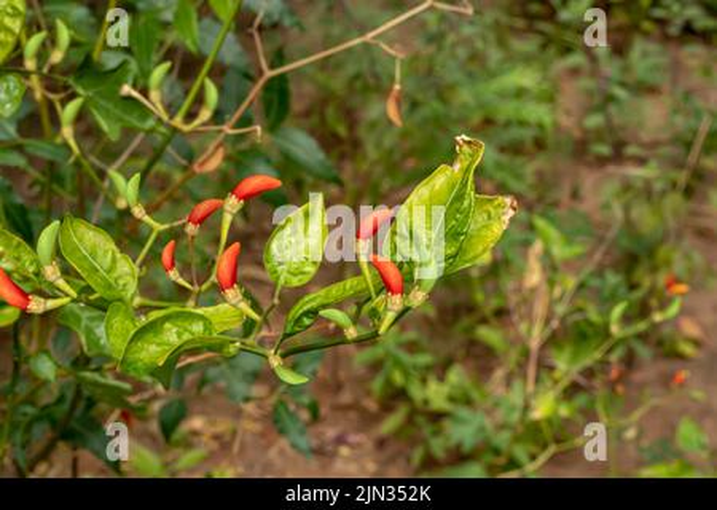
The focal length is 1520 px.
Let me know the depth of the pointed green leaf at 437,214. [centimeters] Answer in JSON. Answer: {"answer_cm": 58.2}
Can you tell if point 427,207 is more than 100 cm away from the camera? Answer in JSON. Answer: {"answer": false}
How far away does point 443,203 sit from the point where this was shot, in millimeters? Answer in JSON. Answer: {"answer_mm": 582}
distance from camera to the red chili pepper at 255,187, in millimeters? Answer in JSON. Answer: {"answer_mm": 625}
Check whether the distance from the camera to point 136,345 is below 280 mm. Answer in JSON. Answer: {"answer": false}
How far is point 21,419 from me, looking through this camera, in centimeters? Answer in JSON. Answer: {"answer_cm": 90.3}
